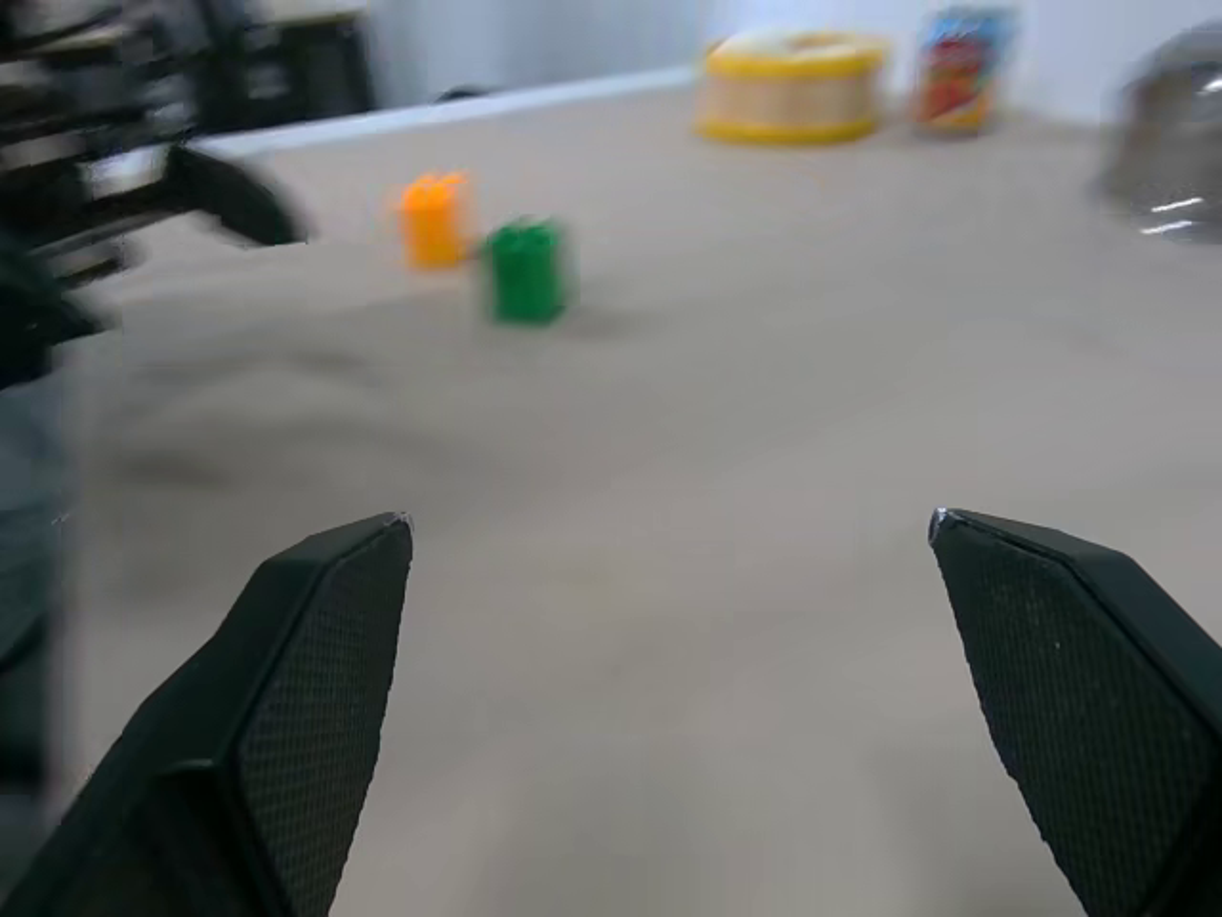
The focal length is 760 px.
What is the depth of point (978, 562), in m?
0.091
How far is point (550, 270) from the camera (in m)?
0.339
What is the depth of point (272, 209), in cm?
26.3
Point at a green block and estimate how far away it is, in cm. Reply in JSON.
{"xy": [524, 253], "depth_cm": 33.1}
